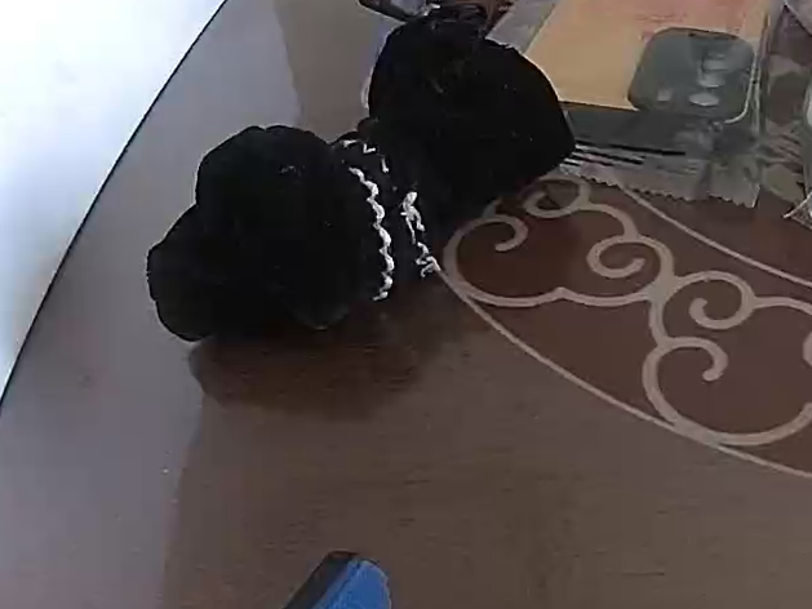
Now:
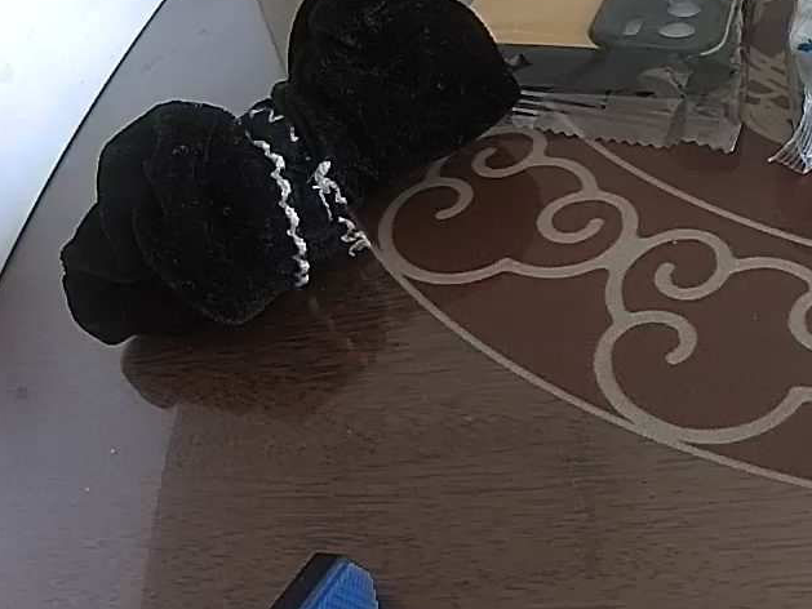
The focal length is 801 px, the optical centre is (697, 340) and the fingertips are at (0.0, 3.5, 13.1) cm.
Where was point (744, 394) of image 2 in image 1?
[767, 406]
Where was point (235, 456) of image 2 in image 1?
[292, 452]
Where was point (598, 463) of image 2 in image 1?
[637, 463]
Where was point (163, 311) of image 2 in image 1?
[244, 313]
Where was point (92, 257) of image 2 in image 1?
[187, 258]
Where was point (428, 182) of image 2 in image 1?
[486, 218]
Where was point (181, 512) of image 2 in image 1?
[234, 506]
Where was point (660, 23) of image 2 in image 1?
[689, 92]
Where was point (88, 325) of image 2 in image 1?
[170, 322]
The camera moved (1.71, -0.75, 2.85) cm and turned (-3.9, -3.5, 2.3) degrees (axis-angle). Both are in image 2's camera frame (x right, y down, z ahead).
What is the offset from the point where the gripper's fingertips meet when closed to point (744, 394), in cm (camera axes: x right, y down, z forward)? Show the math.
Same point in image 1: (767, 406)
Lens distortion: small
Corrected for the turn = (767, 406) rotated by (3.9, 3.5, -2.3) degrees = (818, 348)
Disparity in x = 818 - 744 = 74 px
Pixels from centre = 818 - 697 = 121 px
Depth = (focal length * move right - pixels from centre * move ahead) / disparity = (801 * 1.71 - 121 * 2.85) / 74 = (1369.71 - 344.85) / 74 = 1024.86 / 74 = 13.8 cm
Right of the camera = (x - centre x) * depth / focal length = (744 - 697) * 13.8 / 801 = 0.8 cm
Down from the camera = (y - centre y) * depth / focal length = (394 - 340) * 13.8 / 801 = 0.9 cm
From the fingertips = (right, down, depth) - fingertips = (0.8, 0.9, 13.8) - (0.0, 3.5, 13.1) = (0.8, -2.6, 0.7) cm
Between the fingers? no
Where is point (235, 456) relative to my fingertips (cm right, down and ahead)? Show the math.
Same point in image 1: (292, 452)
Lens distortion: too large to triangulate
Estimated depth ≈ 13.2 cm
Right of the camera ≈ -8.7 cm
Down from the camera ≈ 2.2 cm
From the fingertips = (right, down, depth) - fingertips = (-8.7, 2.2, 13.2) - (0.0, 3.5, 13.1) = (-8.7, -1.3, 0.1) cm
Between the fingers? no
